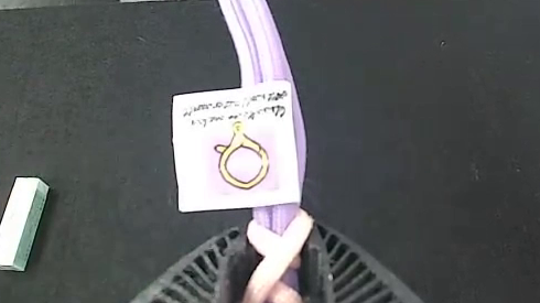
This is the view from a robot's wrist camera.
[request] which one is more distant the paper tag seen at [235, 143] or the white-and-green block seen at [18, 222]
[reply] The white-and-green block.
